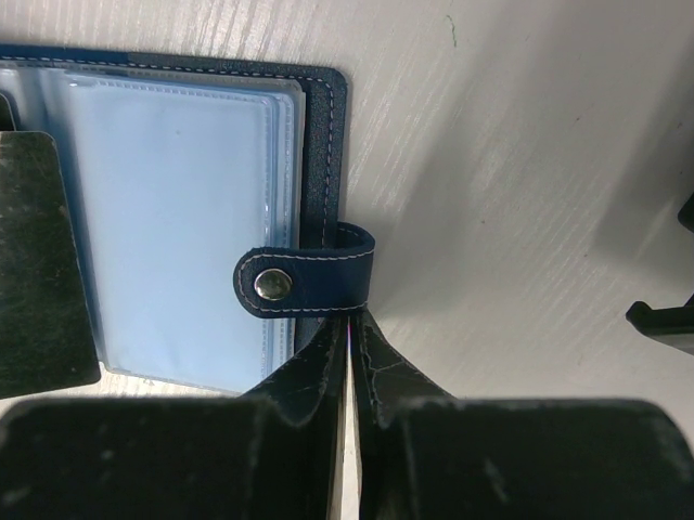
From the viewpoint of this photo, the spot at <491, 111> is 12.2 cm away.
The actual distance between the spot at <595, 139> and the spot at <153, 219> is close to 12.3 cm.
The camera is separated from the spot at <360, 82> by 12.2 cm.
Of the two, the spot at <81, 212> and the spot at <150, 377>, the farther is the spot at <150, 377>.
Along the camera's viewing axis, the spot at <153, 219> is 13.4 cm out.
From the lens, the spot at <295, 243> is about 13.4 cm away.
From the spot at <81, 212> to the spot at <295, 243> it is 6.2 cm.
